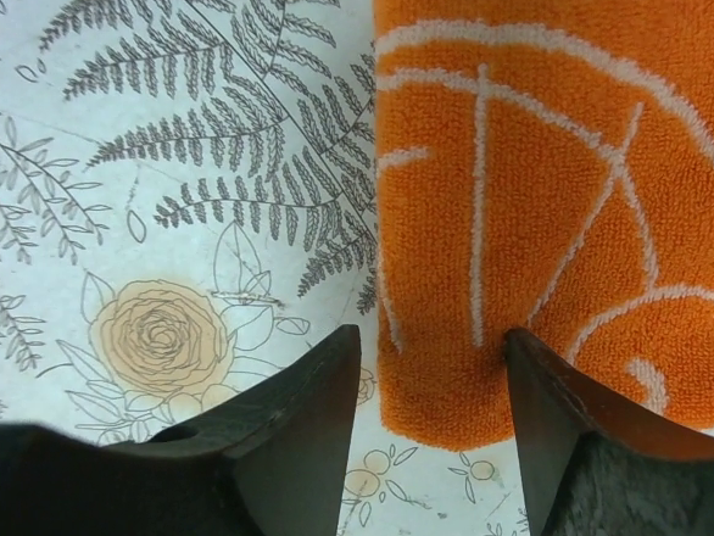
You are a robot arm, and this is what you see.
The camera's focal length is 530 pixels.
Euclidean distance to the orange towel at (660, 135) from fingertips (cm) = 8.0
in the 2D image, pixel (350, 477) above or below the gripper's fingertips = below
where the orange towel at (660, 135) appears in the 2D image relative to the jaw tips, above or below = above
